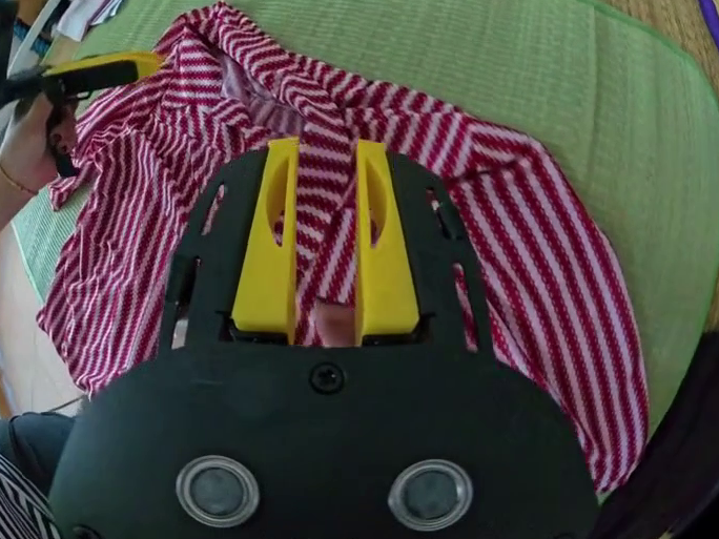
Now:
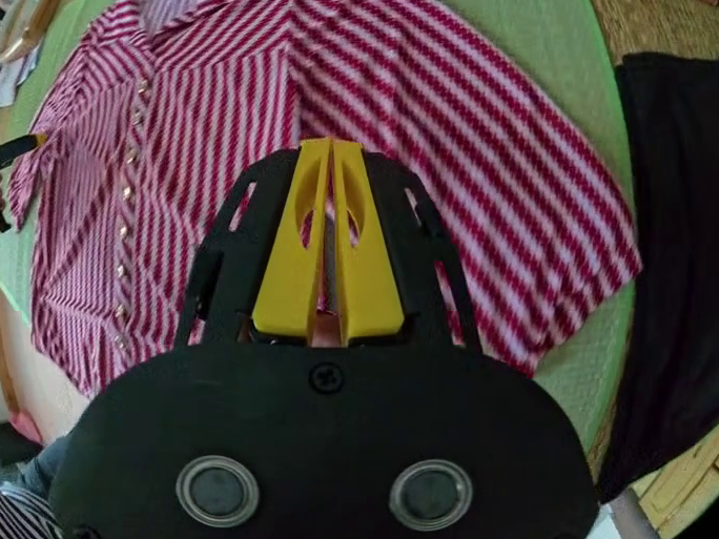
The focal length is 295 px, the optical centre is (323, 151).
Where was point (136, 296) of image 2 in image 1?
hidden
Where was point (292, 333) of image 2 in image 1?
on the gripper
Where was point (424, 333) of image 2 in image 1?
on the gripper
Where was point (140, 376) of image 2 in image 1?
on the gripper
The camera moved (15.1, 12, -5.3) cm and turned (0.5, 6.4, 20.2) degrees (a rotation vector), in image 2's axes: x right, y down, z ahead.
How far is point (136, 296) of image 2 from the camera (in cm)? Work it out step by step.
In image 1: hidden, so can't triangulate
Depth by eye ≈ 28.9 cm
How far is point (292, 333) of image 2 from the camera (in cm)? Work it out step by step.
In image 1: it moves with the camera, so can't triangulate
Depth by eye ≈ 5.9 cm
